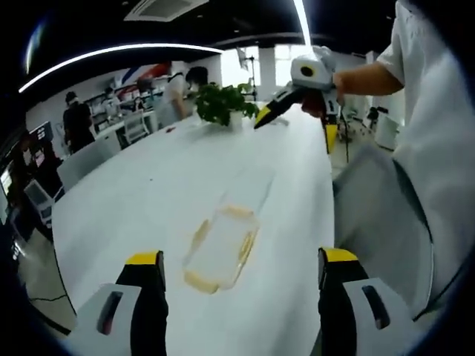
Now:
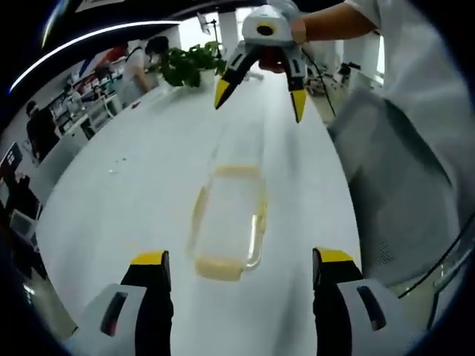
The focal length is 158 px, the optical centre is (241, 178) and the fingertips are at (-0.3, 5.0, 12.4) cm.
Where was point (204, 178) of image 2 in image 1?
[211, 212]
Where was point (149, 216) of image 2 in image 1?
[159, 230]
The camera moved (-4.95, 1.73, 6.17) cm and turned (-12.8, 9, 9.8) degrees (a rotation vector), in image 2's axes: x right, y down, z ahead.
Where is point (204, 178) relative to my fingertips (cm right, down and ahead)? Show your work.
Same point in image 1: (211, 212)
Lens distortion: small
Corrected for the turn = (211, 212) rotated by (12.8, -9, -9.8) degrees = (189, 184)
Parallax in x = 189 - 204 = -15 px
Pixels from centre = 189 - 241 = -52 px
Depth = (focal length * move right - pixels from centre * move ahead) / parallax = (158 * (-4.95) - (-52) * 6.17) / (-15) = (-782.1 - (-320.84)) / (-15) = -461.26 / (-15) = 30.8 cm
Right of the camera = (x - centre x) * depth / focal length = (204 - 241) * 30.8 / 158 = -7.2 cm
Down from the camera = (y - centre y) * depth / focal length = (178 - 178) * 30.8 / 158 = 0.0 cm
Offset = (right, down, depth) - fingertips = (-7.2, 0.0, 30.8) - (-0.3, 5.0, 12.4) = (-6.9, -5.0, 18.4) cm
Between the fingers? no
